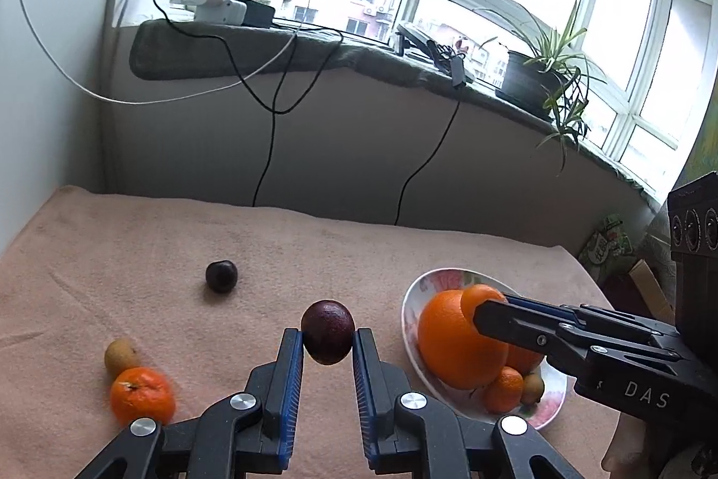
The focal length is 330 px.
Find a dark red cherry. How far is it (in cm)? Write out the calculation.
Position in the image: (328, 332)
Endpoints: (314, 303), (342, 359)
Size in pixels = sqrt((342 - 314)^2 + (359 - 303)^2) = 63 px
Physical size ≈ 2.4 cm
Distance from the camera = focal length * physical size / size in pixels = 330 * 2.4 / 63 = 12.6 cm
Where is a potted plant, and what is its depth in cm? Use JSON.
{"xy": [544, 74], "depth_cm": 44.8}
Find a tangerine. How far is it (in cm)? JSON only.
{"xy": [141, 395], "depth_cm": 15.2}
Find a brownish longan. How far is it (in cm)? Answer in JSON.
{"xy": [122, 355], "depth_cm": 17.5}
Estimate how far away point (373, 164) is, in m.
0.498
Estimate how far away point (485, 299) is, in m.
0.157
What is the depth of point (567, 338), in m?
0.110
